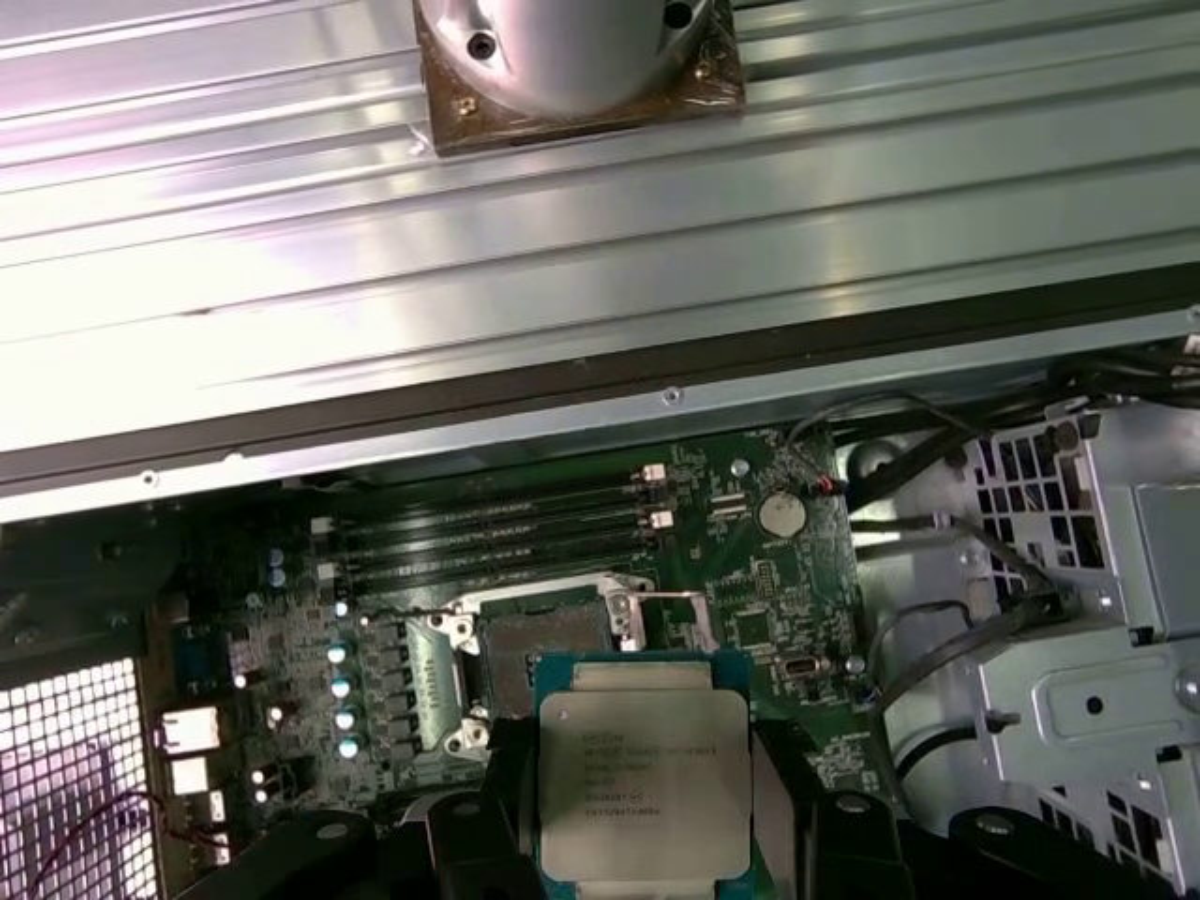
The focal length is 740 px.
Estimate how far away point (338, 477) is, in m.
0.32
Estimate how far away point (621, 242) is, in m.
0.37
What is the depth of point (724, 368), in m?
0.19
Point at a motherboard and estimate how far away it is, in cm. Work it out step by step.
Pixel: (372, 619)
Edge pixels: (175, 666), (858, 606)
Size in pixels = √((858 - 175)² + (666 - 606)²) = 686 px
Real size ≈ 30.4 cm
Depth = focal length · real size / size in pixels = 740 · 30.4 / 686 = 32.8 cm
